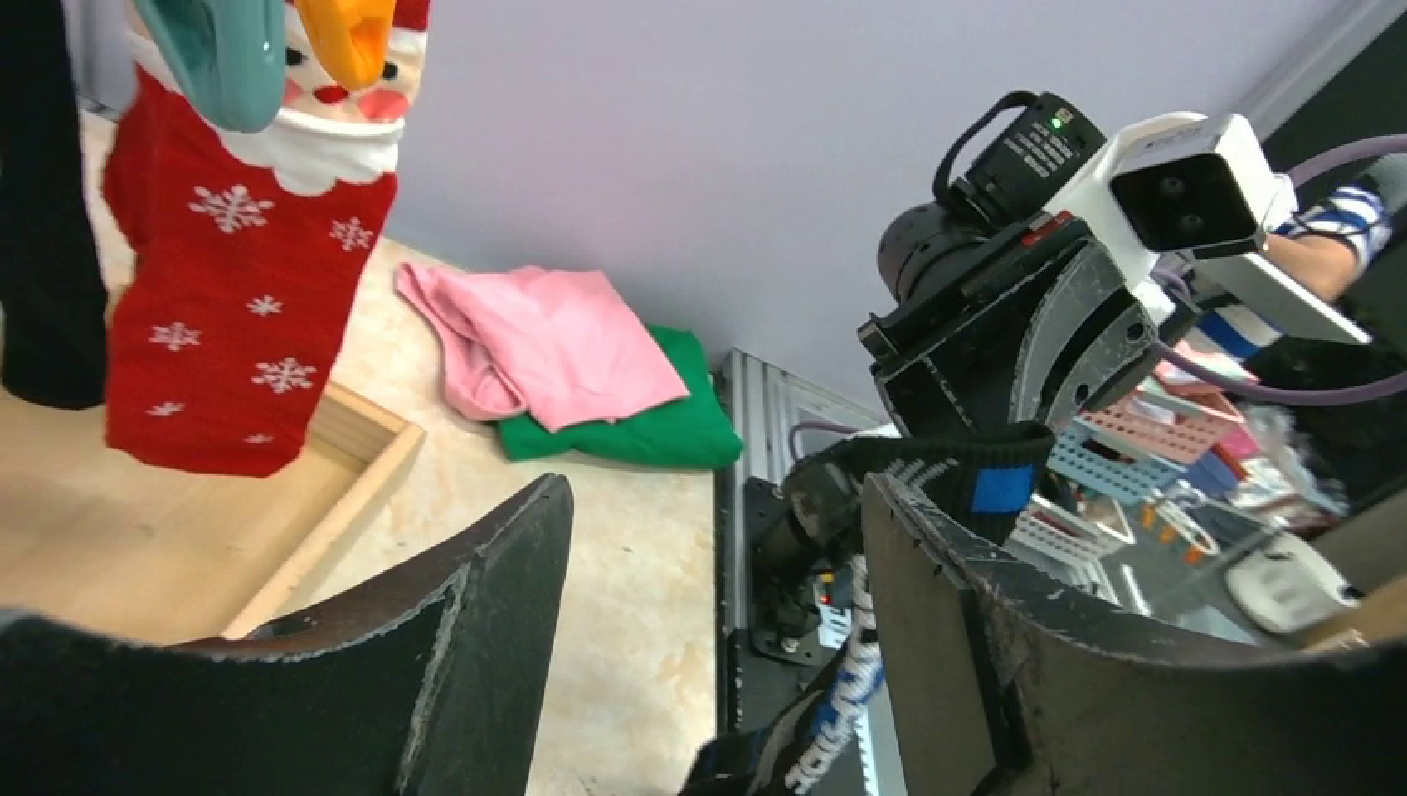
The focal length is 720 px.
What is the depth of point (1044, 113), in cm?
33.5
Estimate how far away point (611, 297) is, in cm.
79.0
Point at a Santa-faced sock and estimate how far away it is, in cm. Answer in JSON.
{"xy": [251, 211], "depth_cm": 26.4}
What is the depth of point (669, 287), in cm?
85.6
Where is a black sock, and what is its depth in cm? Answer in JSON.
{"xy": [50, 274], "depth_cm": 33.0}
